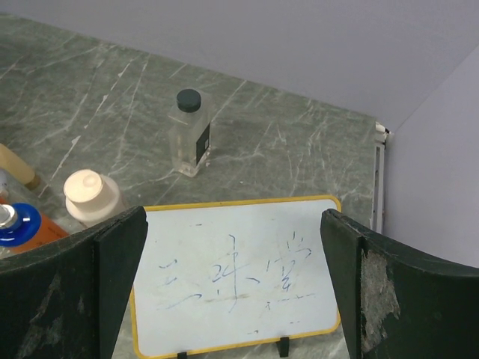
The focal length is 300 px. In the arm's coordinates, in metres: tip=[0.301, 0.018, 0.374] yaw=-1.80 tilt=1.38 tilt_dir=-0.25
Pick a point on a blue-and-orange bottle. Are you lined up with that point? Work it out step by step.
Blue-and-orange bottle: pixel (27, 229)
Spot straight below the gripper: (218, 290)
Error right in the image ≈ -0.238 m
Error up in the image ≈ 0.055 m
Image right, in the arm's axes = (cos(yaw), sin(yaw)) = (cos(-1.80), sin(-1.80)) = (-0.227, -0.974)
Image up, in the arm's axes = (-sin(yaw), cos(yaw)) = (0.974, -0.227)
Move = error right × image right + error up × image up = -0.238 × (-0.227, -0.974) + 0.055 × (0.974, -0.227) = (0.108, 0.219) m
New position = tip + move = (0.301, 0.018) + (0.108, 0.219) = (0.409, 0.237) m
Length of the move = √(0.108² + 0.219²) = 0.244 m
Lined up (within 0.02 m)? 0.244 ≥ 0.02, so no
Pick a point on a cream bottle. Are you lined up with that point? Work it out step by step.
Cream bottle: pixel (93, 201)
Spot straight below the gripper: (218, 290)
Error right in the image ≈ -0.164 m
Error up in the image ≈ 0.092 m
Image right, in the arm's axes = (cos(yaw), sin(yaw)) = (cos(-1.80), sin(-1.80)) = (-0.227, -0.974)
Image up, in the arm's axes = (-sin(yaw), cos(yaw)) = (0.974, -0.227)
Move = error right × image right + error up × image up = -0.164 × (-0.227, -0.974) + 0.092 × (0.974, -0.227) = (0.127, 0.139) m
New position = tip + move = (0.301, 0.018) + (0.127, 0.139) = (0.428, 0.157) m
Length of the move = √(0.127² + 0.139²) = 0.188 m
Lined up (within 0.02 m)? 0.188 ≥ 0.02, so no
